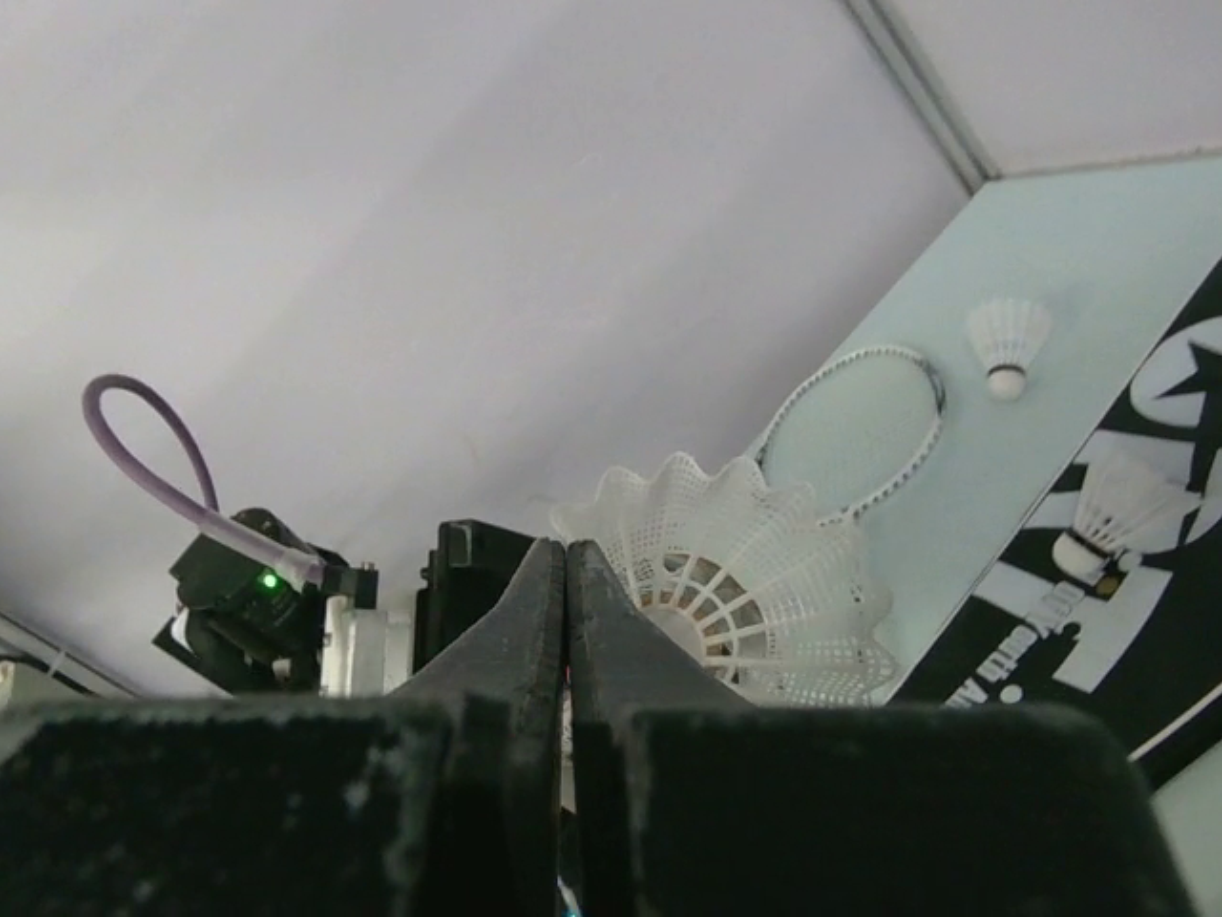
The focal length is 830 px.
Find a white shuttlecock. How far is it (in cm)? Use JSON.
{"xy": [1009, 323], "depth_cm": 64.7}
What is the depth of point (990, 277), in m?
0.775
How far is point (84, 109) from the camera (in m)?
0.673
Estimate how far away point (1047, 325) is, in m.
0.651
